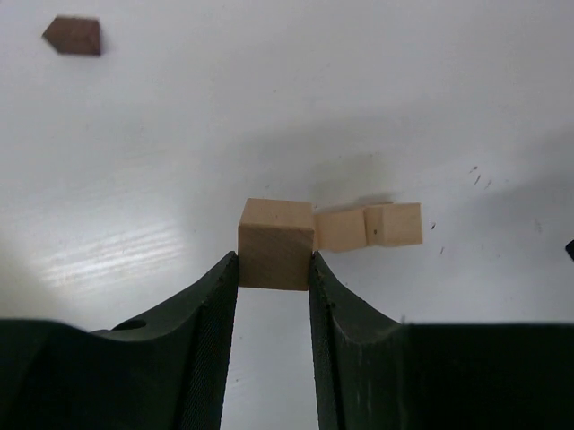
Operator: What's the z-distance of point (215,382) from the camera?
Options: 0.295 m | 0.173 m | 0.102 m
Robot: 0.102 m
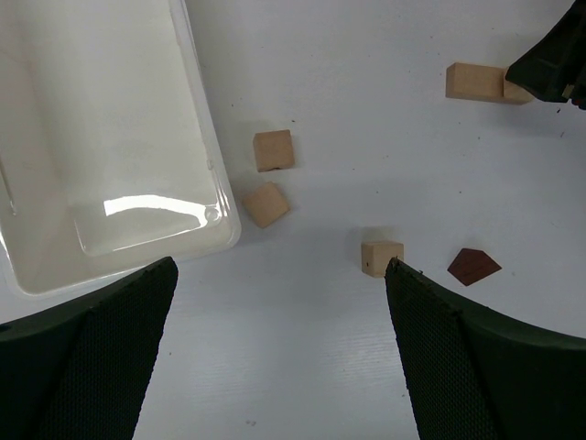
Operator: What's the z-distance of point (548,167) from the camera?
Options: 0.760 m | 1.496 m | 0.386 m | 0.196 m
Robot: 0.386 m
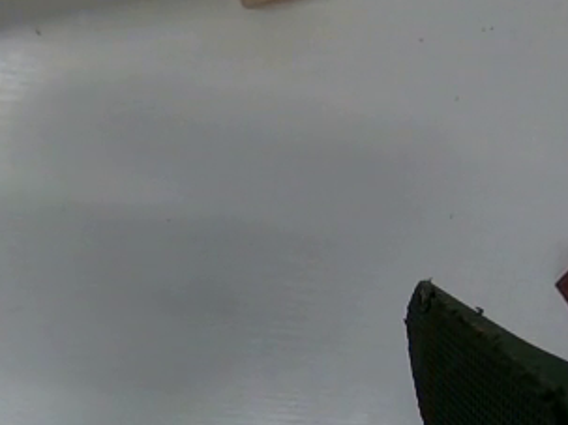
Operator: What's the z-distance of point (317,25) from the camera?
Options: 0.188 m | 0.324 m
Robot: 0.324 m
